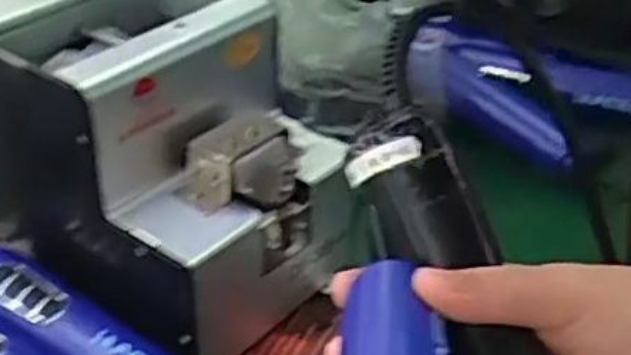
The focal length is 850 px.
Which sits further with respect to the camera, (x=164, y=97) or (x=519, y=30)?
(x=519, y=30)

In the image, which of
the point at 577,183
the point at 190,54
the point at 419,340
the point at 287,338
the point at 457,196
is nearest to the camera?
the point at 419,340

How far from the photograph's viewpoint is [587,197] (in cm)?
52.7

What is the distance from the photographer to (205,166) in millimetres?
398

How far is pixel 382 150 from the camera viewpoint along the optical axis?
301mm

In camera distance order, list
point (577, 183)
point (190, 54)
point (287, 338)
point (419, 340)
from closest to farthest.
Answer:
point (419, 340)
point (190, 54)
point (287, 338)
point (577, 183)

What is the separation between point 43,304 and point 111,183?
7.3 centimetres

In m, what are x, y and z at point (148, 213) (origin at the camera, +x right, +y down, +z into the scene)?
(-0.075, 0.016, 0.383)

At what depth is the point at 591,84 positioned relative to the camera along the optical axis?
57.4 cm

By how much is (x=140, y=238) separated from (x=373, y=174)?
128mm

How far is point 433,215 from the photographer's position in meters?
0.297

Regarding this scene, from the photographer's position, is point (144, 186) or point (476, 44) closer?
point (144, 186)

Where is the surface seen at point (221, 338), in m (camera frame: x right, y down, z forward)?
(-0.048, 0.083, 0.438)

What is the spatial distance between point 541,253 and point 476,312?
11.99 inches

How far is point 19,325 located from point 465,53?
344mm

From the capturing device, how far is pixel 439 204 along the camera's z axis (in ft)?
0.971

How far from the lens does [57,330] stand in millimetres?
400

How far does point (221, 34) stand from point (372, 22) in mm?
174

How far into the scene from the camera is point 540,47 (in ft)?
1.995

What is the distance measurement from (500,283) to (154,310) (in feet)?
0.769

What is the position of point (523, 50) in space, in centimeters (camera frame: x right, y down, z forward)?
(14.6, -8.9, 60.3)

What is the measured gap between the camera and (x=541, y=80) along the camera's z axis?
1.908 feet
